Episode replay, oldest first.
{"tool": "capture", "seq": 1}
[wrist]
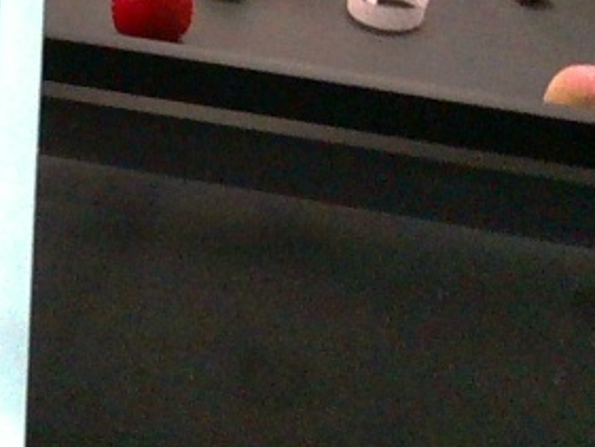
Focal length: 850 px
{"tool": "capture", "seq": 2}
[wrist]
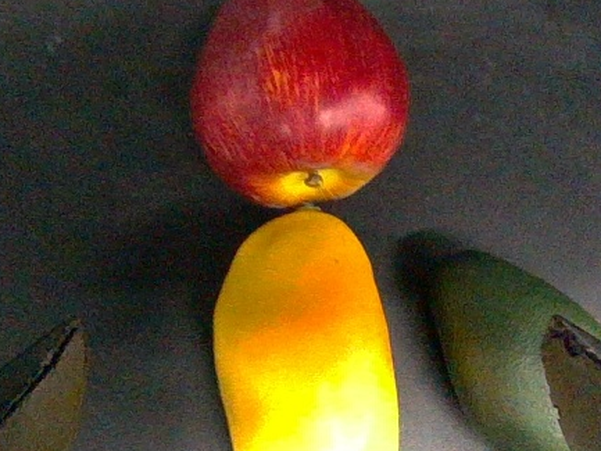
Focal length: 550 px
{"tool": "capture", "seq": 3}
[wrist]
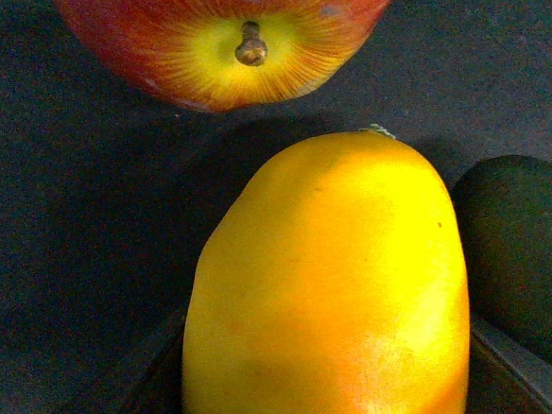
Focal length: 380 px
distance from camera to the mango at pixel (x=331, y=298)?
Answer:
0.064 meters
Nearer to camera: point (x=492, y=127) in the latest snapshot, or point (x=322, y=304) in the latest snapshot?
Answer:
point (x=322, y=304) in the latest snapshot
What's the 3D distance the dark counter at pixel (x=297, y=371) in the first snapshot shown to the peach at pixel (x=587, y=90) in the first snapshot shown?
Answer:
0.459 meters
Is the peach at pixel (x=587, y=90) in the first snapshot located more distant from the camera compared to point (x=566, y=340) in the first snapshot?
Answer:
yes
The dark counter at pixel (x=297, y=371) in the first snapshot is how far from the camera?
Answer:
0.622 meters
